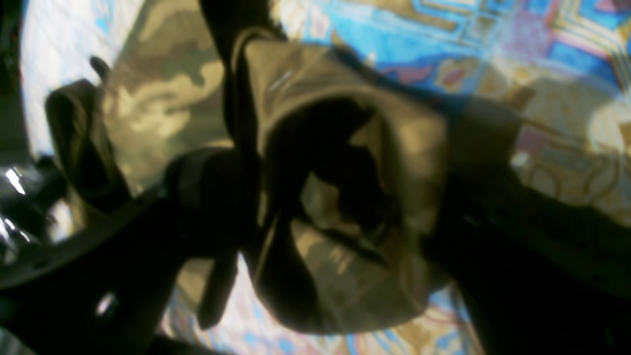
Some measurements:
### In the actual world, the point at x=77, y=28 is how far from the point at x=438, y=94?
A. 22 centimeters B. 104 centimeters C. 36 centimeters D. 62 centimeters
C.

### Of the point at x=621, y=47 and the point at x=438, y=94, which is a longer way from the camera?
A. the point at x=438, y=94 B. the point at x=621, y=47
A.

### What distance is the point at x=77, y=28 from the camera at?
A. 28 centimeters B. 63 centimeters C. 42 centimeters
A.

